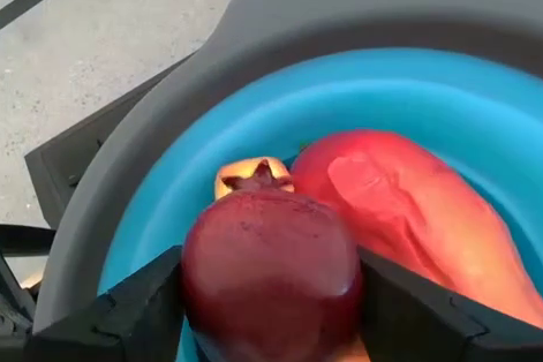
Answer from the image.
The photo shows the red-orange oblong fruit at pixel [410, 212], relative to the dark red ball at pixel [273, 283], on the right.
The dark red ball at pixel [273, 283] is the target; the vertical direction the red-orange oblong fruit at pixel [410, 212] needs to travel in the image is down.
